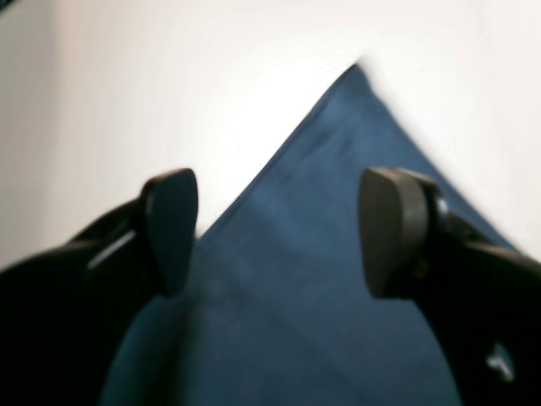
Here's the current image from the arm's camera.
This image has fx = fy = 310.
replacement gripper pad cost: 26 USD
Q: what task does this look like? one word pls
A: Folding
Q: Between the point at (257,140) and the point at (537,225), which is further from where the shot was taken?
A: the point at (537,225)
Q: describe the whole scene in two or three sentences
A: A piece of dark blue fabric lies on a plain white surface, with one corner pointing away from the camera. Two black gripper fingers reach in from the left and right lower edges. The image is fairly blurry.
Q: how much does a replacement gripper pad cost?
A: A replacement gripper pad costs 26 USD.
Q: Find which of the point at (172,357) and the point at (273,82) lies farther from the camera.
A: the point at (273,82)
Q: Let me check the distance from the spot at (310,270) to the point at (537,225). Answer in cm.
A: 26.8cm
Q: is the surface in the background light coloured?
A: Yes, it's whitish.
Q: The spot at (310,270) — depth? Answer in cm.
A: 23.6cm
